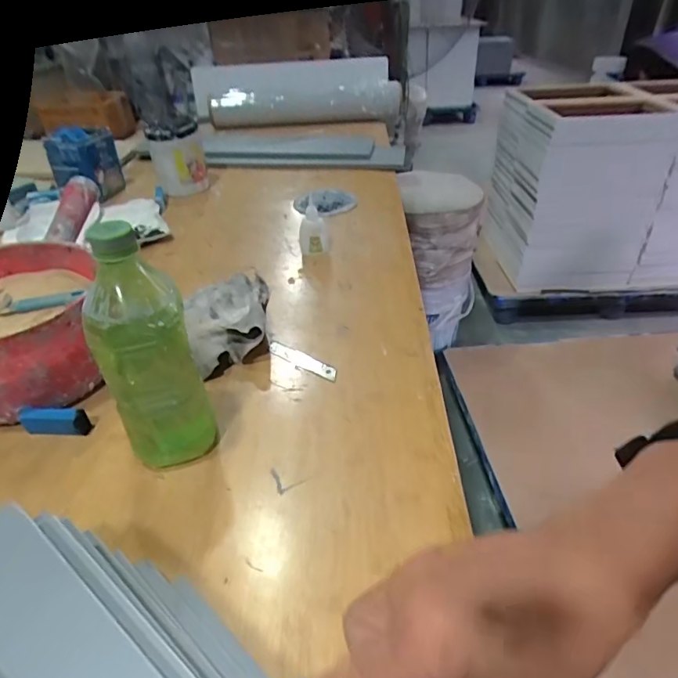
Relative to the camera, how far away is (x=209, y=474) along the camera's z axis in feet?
1.413

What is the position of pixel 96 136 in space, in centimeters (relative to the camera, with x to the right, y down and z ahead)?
(-45.3, -37.8, 90.6)

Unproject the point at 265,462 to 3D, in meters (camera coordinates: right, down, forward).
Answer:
(-0.067, 0.111, 0.436)

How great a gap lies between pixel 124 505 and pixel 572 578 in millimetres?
351

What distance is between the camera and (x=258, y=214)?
3.029 ft

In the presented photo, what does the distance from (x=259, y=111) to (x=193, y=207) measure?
1.639 ft

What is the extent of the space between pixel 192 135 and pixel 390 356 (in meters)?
0.629

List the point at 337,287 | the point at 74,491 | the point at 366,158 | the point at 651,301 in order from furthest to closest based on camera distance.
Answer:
the point at 651,301 → the point at 366,158 → the point at 337,287 → the point at 74,491

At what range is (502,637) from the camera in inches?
6.49

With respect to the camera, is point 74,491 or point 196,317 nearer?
point 74,491

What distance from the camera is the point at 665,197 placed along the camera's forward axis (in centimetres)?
167.0

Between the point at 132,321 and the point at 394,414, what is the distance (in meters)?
0.254

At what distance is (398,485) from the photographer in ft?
1.341

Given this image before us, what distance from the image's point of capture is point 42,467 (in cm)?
43.5

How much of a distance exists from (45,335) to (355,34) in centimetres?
179.4

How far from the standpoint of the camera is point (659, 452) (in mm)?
225

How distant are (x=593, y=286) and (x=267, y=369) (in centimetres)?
165.3

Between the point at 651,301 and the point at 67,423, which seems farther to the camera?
the point at 651,301

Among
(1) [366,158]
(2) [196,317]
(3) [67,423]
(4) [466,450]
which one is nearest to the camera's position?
(3) [67,423]

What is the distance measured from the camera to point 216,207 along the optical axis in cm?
92.5

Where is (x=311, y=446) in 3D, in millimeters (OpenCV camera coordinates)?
(-25, 100, 452)

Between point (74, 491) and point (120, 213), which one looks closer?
point (74, 491)

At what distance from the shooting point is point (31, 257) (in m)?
0.569
